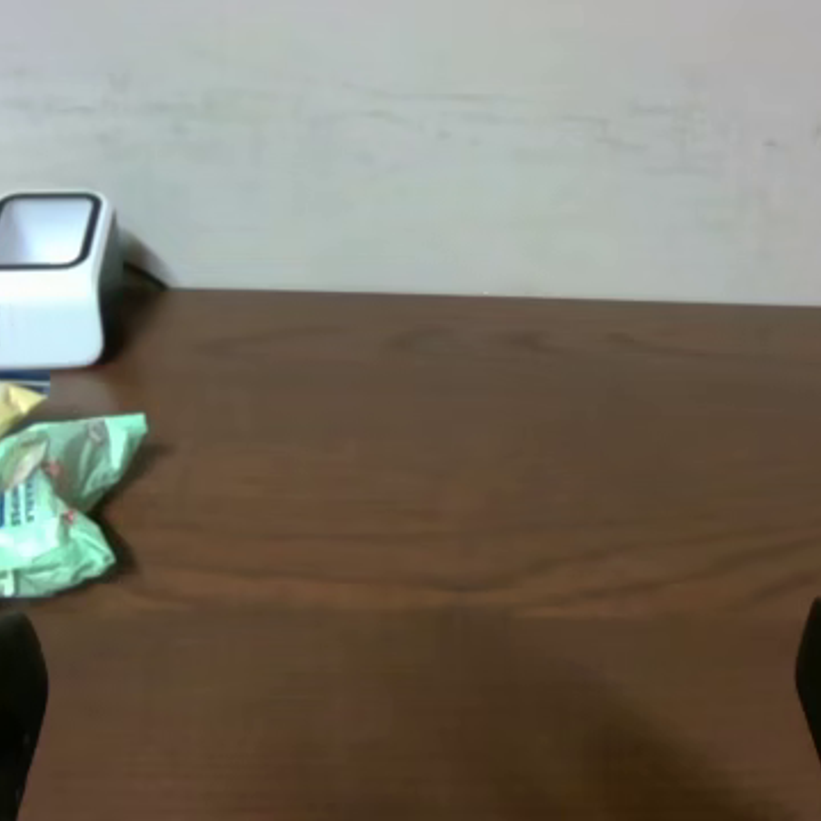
To line the gripper up with the snack bag located at (28, 548), it needs to move 15.7cm to the left.
In the pointing direction, the distance still to close between the jaws and the snack bag located at (28, 548) is 17.8cm.
